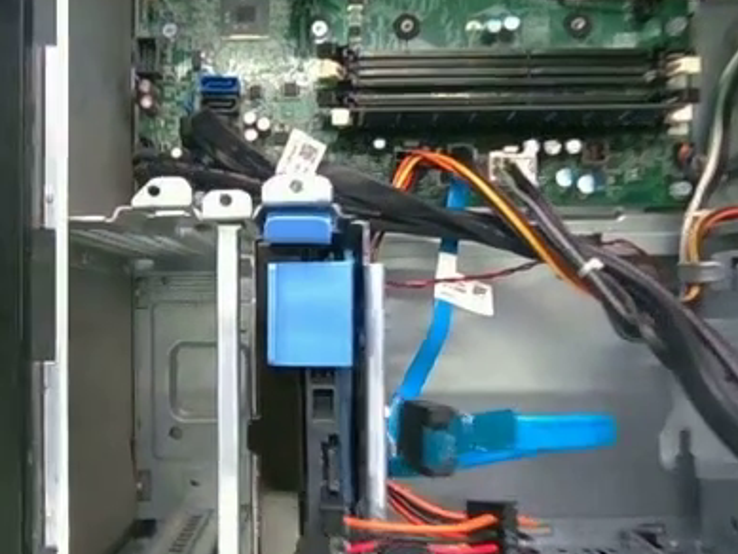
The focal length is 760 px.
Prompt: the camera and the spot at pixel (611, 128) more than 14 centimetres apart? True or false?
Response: True.

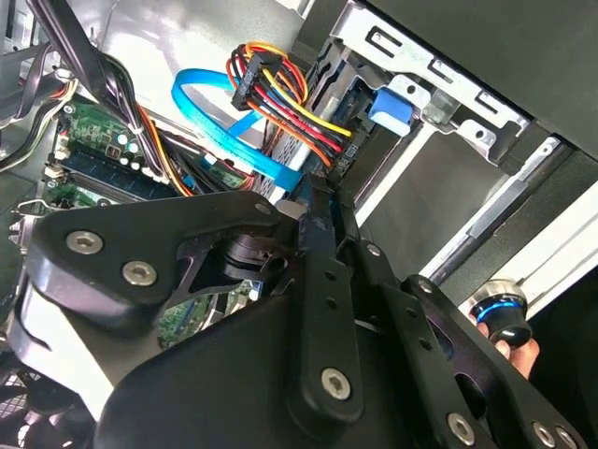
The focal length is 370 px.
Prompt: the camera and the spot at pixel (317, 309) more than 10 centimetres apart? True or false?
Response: False.

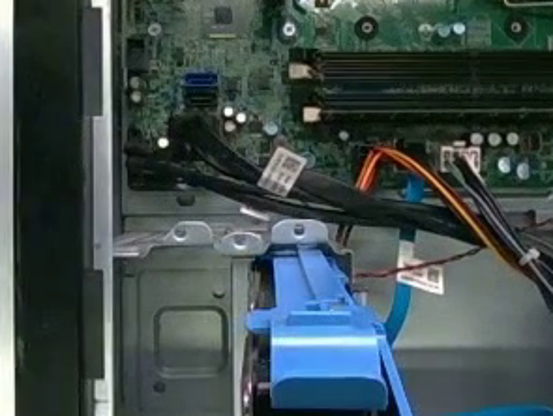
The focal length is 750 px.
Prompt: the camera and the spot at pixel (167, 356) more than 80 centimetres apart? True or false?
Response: False.

